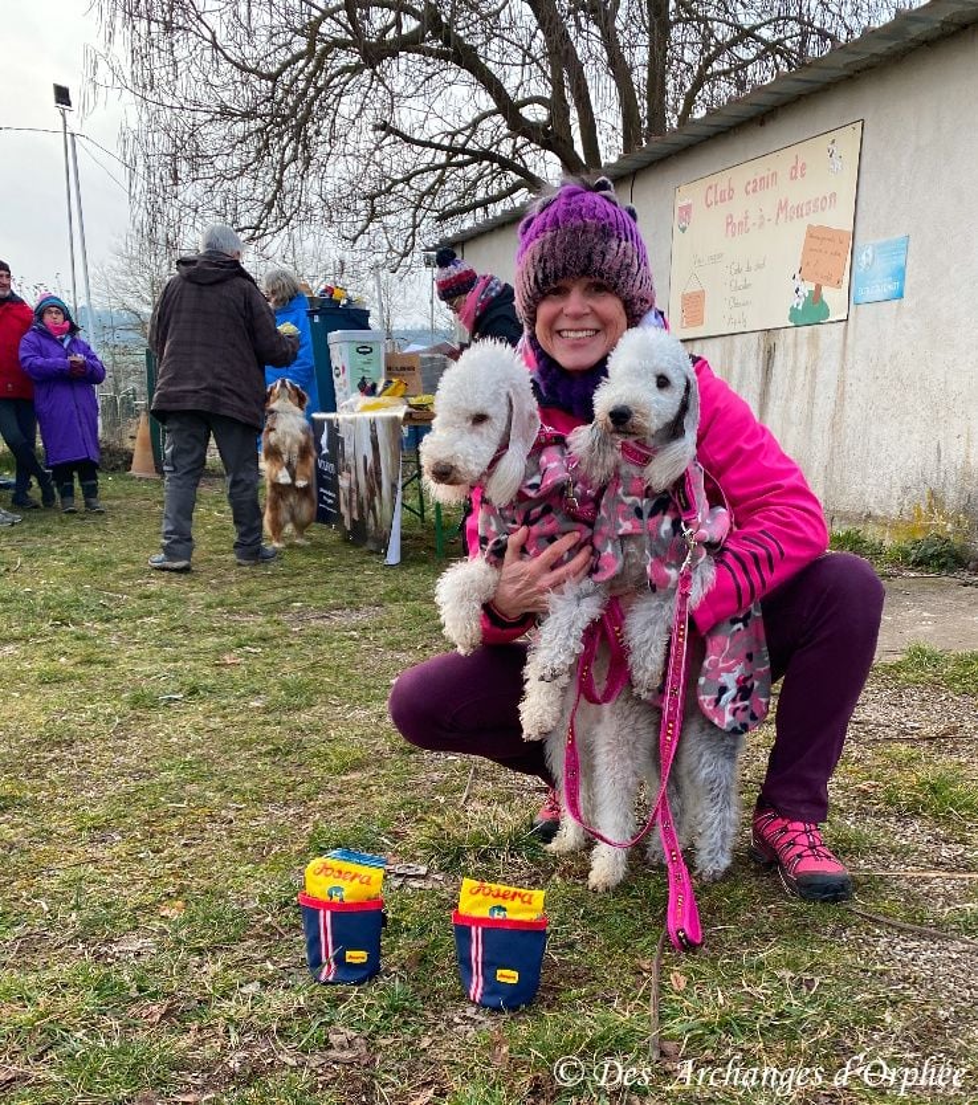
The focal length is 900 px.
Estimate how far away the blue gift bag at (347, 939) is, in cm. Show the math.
Endpoints: (342, 902), (342, 984)
True span: about 15.3 cm
Apparent span = 984 - 902 = 82 px
Distance from the camera = focal length * true span / apparent span = 900 * 15.3 / 82 = 167.9 cm
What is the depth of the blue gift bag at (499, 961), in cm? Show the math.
Endpoints: (499, 920), (499, 1011)
True span: about 16.2 cm
Apparent span = 1011 - 920 = 91 px
Distance from the camera = focal length * true span / apparent span = 900 * 16.2 / 91 = 160.2 cm
